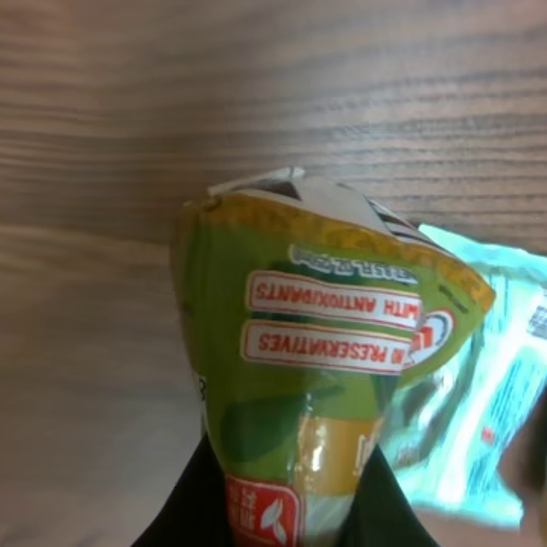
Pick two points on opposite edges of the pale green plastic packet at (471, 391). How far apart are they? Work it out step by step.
True size ≈ 12.0 cm
Endpoints: (441, 511), (509, 247)
Size in pixels = √((509 - 441)² + (511 - 247)²) = 273 px
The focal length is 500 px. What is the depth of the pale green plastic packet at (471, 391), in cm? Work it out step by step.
Distance from the camera = focal length · true size / size in pixels = 500 · 12.0 / 273 = 22.0 cm
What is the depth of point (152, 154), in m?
0.217
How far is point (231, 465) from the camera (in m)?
0.061
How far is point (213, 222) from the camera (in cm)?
6.7
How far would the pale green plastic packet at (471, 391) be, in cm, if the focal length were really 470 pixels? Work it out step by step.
Distance from the camera = focal length · true size / size in pixels = 470 · 12.0 / 273 = 20.7 cm
